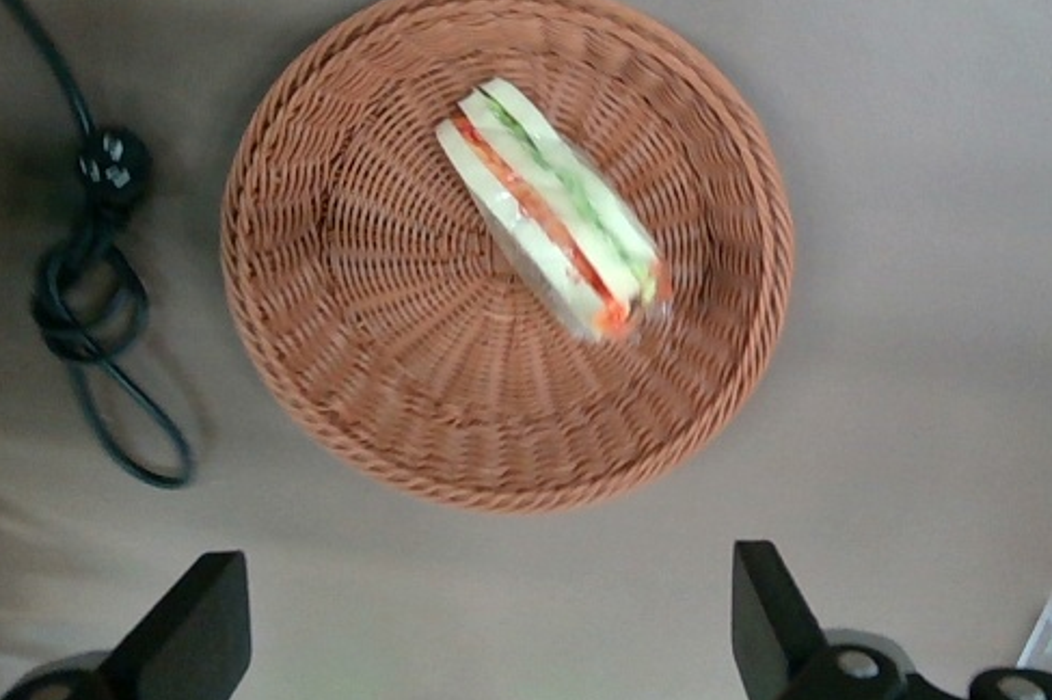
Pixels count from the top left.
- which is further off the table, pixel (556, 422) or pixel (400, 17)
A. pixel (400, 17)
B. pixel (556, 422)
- A.
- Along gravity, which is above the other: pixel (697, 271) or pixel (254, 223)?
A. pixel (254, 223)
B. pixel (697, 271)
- A.
